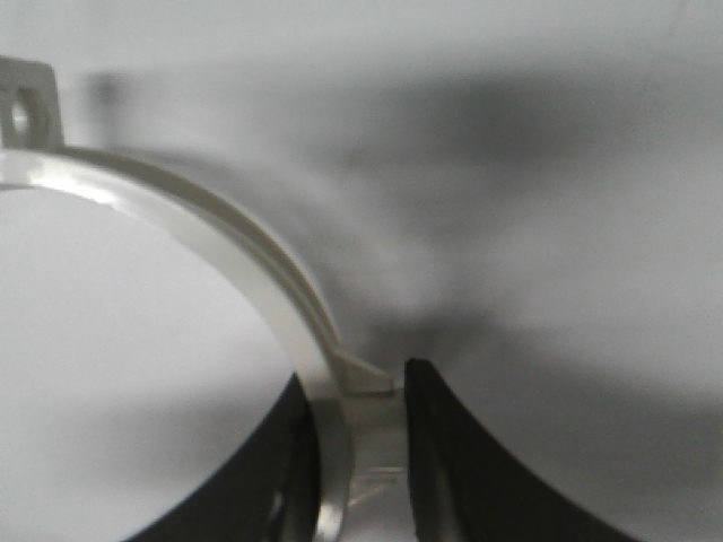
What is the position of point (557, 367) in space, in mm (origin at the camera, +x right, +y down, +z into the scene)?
(48, 26, 134)

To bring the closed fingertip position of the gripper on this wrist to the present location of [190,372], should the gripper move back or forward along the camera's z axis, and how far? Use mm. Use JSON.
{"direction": "forward", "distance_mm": 20}

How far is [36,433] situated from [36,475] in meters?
0.012

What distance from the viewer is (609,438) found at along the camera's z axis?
137 mm

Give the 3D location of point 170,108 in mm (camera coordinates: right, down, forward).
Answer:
(-42, -34, 126)

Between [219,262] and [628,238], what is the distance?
0.092 metres

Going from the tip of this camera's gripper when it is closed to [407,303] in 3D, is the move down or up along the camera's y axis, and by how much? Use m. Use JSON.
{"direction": "up", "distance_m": 0.021}

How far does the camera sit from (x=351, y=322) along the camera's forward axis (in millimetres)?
133

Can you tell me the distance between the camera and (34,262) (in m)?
0.133

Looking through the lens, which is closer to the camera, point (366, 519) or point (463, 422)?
point (463, 422)

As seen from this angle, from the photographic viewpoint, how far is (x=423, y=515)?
6.5 cm

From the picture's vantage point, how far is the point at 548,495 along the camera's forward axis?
0.068m

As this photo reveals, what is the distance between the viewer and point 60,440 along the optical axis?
141 mm

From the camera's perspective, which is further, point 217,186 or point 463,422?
point 217,186

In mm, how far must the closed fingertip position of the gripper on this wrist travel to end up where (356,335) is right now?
22

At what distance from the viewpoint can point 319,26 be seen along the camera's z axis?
12.3cm

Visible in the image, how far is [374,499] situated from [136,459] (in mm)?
61

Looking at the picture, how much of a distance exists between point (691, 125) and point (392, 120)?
67 millimetres

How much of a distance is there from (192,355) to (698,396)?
0.402 feet

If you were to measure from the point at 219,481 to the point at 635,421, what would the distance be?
4.18 inches

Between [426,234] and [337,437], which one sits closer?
[337,437]

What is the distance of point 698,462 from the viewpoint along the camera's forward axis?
0.138 metres

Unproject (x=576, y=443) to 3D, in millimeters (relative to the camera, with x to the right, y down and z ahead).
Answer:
(54, 45, 137)

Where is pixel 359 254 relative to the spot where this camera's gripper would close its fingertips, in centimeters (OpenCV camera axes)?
(-0.3, -3.3, 1.4)

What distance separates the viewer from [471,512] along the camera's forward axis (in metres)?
0.065
